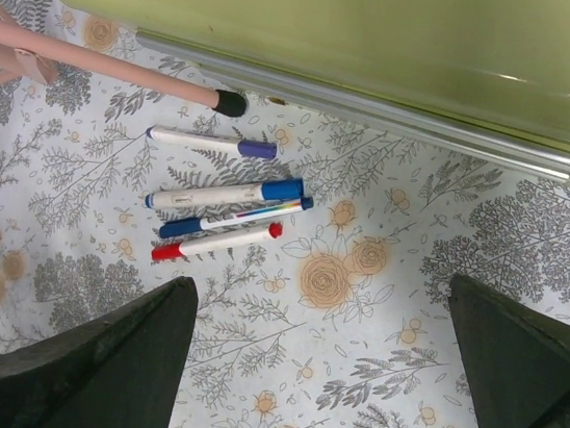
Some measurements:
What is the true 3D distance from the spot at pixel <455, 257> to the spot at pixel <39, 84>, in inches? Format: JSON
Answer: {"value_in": 17}
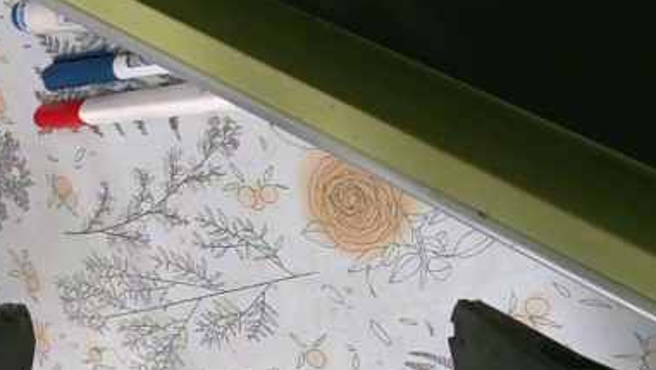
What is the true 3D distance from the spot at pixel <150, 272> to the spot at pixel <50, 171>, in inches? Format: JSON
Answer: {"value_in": 3}
